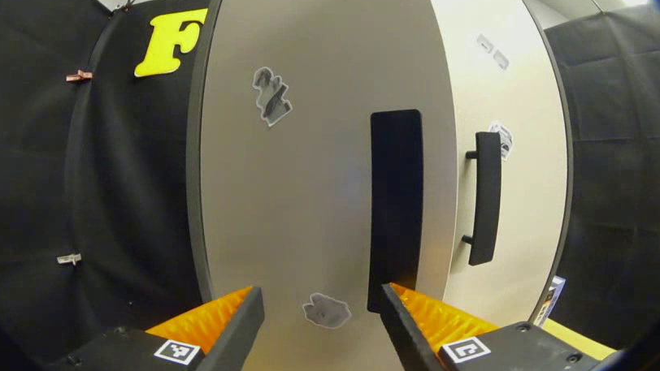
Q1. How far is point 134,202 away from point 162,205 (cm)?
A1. 10.9 centimetres.

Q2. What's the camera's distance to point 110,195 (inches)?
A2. 25.6 inches.

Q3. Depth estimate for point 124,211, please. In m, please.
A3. 0.673 metres.

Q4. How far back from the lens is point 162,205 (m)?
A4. 0.714 metres.

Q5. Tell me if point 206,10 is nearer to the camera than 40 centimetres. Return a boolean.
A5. False

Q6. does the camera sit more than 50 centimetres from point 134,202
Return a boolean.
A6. True

